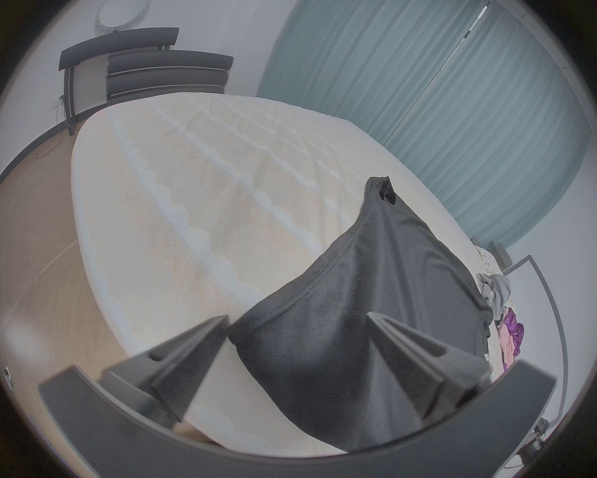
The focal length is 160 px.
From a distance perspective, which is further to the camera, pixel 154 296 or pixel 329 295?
pixel 329 295

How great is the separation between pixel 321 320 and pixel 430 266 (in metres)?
0.248

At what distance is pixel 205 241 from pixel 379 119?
1.692 m

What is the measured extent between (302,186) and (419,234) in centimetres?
26.3

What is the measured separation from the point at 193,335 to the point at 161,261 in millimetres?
56

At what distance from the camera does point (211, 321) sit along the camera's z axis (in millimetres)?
77

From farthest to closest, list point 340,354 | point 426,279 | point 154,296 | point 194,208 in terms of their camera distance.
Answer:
1. point 426,279
2. point 194,208
3. point 340,354
4. point 154,296

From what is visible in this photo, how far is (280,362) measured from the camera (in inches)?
3.20

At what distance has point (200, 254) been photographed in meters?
0.101

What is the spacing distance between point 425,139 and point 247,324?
1710 millimetres

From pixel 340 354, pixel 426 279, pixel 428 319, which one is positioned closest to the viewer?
pixel 340 354

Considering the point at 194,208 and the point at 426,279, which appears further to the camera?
the point at 426,279

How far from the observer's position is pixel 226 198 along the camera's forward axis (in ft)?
0.447

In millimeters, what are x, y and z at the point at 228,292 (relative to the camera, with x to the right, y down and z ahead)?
(-44, 34, 95)

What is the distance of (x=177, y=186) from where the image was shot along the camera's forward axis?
12.0 centimetres

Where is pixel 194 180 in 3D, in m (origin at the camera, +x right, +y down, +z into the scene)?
(-0.098, -0.056, 0.131)

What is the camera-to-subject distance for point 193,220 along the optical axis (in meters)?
0.111

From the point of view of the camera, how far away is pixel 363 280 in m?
0.144

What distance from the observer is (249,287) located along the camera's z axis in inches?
4.05

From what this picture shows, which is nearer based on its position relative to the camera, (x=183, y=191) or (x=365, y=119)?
(x=183, y=191)

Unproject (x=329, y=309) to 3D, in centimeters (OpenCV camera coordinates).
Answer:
(2.4, 5.3, 11.5)

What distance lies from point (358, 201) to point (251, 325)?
0.222 m

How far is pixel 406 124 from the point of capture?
103.8cm
